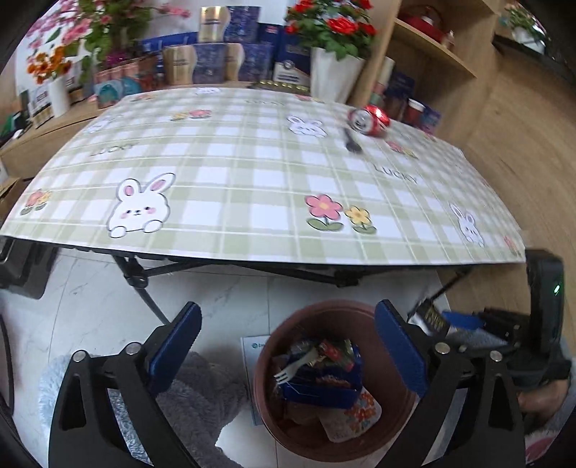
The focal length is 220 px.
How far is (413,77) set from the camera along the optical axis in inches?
28.53

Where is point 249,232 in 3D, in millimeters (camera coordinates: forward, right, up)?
(195, -33, 7)

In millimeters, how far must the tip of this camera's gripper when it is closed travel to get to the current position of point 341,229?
112

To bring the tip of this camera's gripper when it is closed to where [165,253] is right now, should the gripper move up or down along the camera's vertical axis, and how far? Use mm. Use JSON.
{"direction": "up", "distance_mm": 23}

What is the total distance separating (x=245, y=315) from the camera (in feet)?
2.06

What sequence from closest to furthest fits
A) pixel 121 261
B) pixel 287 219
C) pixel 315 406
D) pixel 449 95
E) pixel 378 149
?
1. pixel 287 219
2. pixel 121 261
3. pixel 315 406
4. pixel 378 149
5. pixel 449 95

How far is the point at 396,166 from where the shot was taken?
1.142 feet

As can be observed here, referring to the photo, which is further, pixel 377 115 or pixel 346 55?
pixel 346 55

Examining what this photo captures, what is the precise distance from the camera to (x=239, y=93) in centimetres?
47.2

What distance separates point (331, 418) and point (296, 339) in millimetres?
171

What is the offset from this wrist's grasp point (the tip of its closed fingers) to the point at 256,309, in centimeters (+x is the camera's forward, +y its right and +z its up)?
(51.6, -9.0, -17.8)

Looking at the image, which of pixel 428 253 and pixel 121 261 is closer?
pixel 428 253

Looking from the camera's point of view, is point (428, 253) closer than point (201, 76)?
Yes

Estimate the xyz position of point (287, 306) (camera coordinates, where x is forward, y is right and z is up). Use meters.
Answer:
(0.669, 0.001, -0.210)

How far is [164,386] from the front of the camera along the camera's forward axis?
0.198 feet

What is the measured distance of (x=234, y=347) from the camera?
1.835 feet

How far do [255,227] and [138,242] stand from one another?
0.358 ft

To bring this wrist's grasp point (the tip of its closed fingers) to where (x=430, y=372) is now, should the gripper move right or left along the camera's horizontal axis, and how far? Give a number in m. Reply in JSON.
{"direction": "right", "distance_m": 0.051}

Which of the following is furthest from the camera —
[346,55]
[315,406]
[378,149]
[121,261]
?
[346,55]

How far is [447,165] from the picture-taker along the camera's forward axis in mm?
459

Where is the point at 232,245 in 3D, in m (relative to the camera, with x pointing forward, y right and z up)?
(0.183, -0.046, -0.005)

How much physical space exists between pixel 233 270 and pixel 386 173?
1.848 feet

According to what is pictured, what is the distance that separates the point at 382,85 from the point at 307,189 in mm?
633

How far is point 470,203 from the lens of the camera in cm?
34.7

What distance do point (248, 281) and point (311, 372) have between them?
0.41 m

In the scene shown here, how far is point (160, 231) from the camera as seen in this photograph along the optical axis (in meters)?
0.18

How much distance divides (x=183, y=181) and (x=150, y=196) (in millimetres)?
41
